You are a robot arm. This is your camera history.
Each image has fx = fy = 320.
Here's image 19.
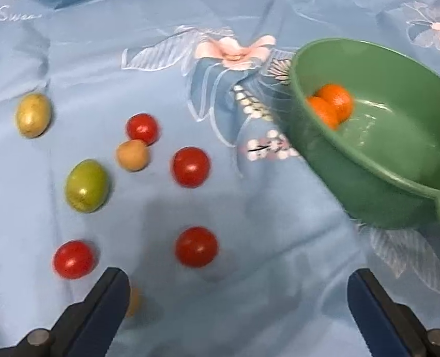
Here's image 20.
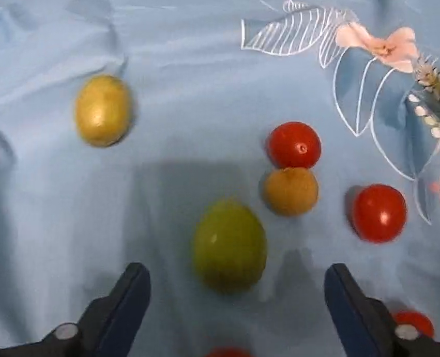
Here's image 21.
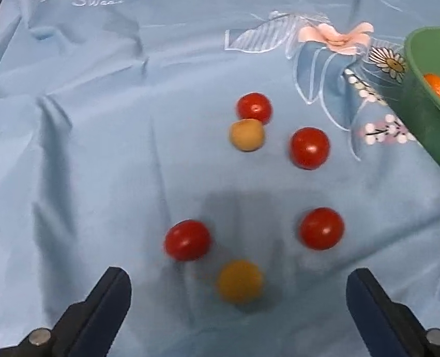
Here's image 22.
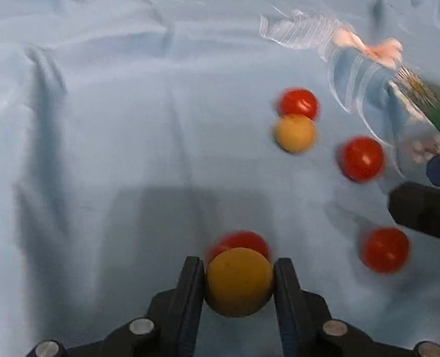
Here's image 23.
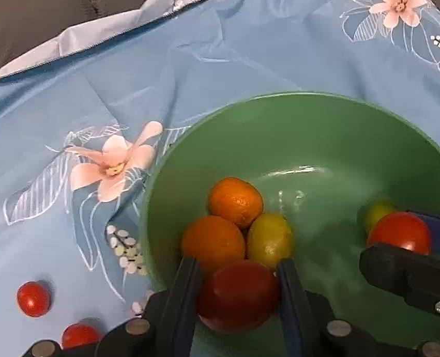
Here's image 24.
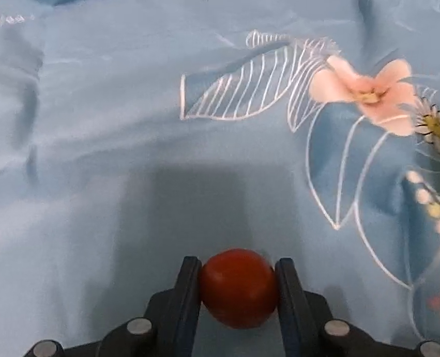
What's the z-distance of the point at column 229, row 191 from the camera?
161mm, roughly.
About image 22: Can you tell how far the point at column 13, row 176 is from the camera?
I'd say 133mm.
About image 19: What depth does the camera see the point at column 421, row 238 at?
Close to 233mm.
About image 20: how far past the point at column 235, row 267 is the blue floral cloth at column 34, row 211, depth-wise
I'd say 32mm.
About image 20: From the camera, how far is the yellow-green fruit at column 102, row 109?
The yellow-green fruit at column 102, row 109 sits about 165mm away.
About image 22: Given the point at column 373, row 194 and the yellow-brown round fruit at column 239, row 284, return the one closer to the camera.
Closer: the yellow-brown round fruit at column 239, row 284
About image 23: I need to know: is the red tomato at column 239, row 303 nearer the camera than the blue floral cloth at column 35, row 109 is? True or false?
true
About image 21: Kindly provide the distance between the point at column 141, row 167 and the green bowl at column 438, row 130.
224mm or so.
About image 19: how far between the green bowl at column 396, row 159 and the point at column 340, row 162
Roughly 133mm.
